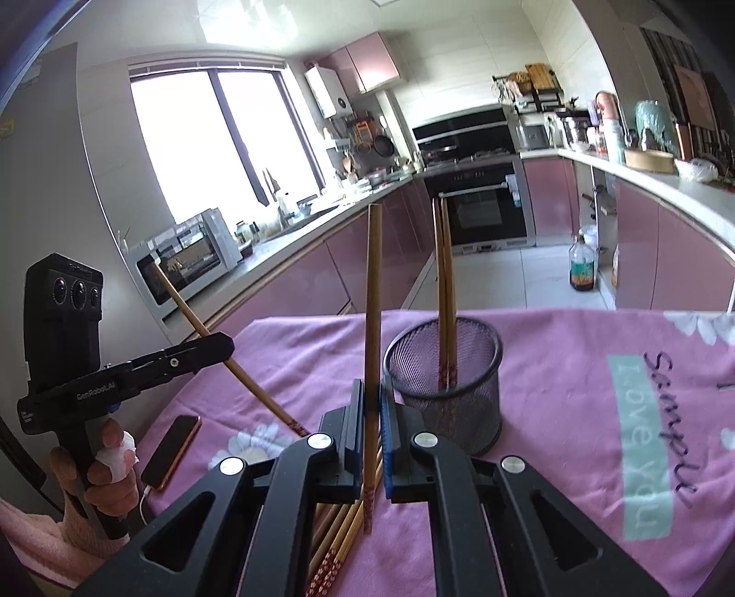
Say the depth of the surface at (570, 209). 1.67 metres
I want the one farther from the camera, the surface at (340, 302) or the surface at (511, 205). the surface at (511, 205)
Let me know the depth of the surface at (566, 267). 1.61 metres
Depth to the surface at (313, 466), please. 0.07 metres
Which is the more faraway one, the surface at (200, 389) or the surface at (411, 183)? the surface at (411, 183)
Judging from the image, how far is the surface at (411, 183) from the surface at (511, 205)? 0.83 metres
